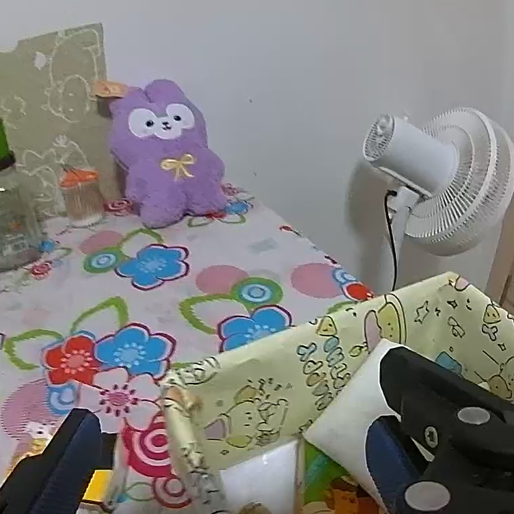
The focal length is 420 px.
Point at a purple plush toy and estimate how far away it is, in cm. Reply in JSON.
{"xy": [159, 133], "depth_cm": 51.4}
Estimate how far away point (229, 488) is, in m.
0.230
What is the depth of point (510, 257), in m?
1.075
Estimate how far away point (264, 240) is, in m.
0.490
